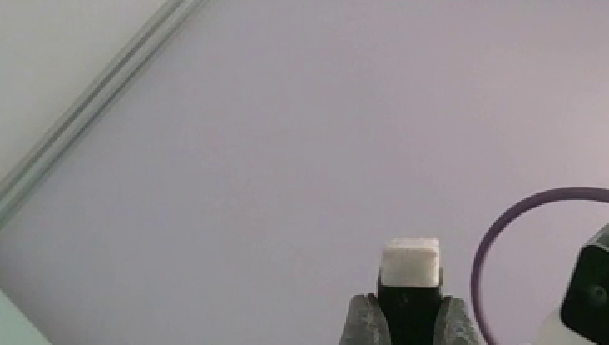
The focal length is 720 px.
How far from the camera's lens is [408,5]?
98.6 cm

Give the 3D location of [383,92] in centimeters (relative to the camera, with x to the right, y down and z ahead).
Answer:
(10.8, -10.6, 96.3)

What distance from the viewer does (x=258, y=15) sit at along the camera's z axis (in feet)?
3.432

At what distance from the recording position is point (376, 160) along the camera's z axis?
942mm

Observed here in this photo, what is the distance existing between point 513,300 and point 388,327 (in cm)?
77.2

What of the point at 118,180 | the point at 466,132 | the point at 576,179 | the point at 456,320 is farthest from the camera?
the point at 118,180

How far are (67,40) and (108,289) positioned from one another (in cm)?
32.3

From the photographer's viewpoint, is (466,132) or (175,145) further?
(175,145)

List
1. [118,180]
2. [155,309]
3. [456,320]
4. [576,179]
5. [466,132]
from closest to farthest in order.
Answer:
[456,320] < [576,179] < [466,132] < [155,309] < [118,180]

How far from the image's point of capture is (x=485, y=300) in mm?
853

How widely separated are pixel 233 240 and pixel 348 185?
0.552 feet

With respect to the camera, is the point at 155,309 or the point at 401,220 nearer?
the point at 401,220

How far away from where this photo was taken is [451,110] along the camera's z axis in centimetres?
92.9

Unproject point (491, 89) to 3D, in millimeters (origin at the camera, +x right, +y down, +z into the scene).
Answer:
(246, -110, 921)

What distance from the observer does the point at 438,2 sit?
3.196 feet

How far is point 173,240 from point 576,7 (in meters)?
0.618

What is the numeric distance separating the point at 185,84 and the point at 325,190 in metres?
0.259

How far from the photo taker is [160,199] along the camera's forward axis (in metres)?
1.015

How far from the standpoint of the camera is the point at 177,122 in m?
1.039

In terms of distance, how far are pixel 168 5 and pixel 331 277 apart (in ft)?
1.477

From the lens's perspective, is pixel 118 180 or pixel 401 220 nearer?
pixel 401 220

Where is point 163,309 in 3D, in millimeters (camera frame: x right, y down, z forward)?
(-180, 180, 972)

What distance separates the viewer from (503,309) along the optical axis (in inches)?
33.22
